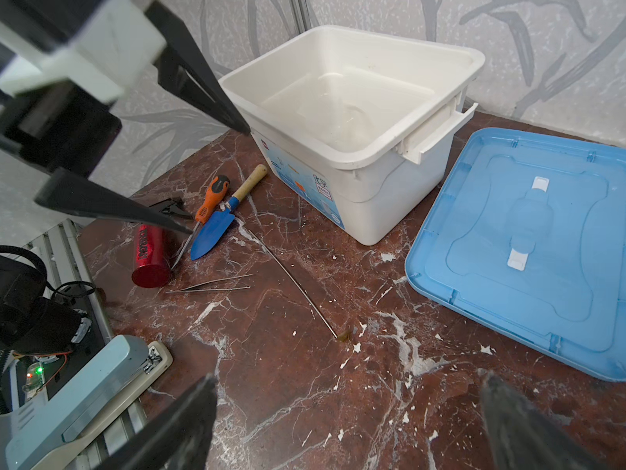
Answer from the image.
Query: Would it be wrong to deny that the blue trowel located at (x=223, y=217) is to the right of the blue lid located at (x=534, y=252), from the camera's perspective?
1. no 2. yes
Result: 1. no
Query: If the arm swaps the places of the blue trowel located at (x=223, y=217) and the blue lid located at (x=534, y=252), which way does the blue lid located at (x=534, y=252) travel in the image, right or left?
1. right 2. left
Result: 2. left
